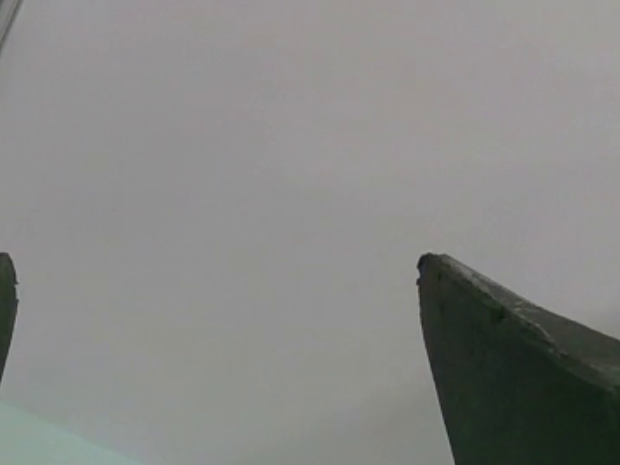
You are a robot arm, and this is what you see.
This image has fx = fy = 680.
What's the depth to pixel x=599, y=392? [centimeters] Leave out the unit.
8.5
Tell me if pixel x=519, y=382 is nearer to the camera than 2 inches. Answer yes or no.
No
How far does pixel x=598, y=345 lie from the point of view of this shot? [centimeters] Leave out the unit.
10.2
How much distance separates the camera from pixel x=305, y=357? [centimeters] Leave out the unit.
86.6
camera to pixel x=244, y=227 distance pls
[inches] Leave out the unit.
31.7
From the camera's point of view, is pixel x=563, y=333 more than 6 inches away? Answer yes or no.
No
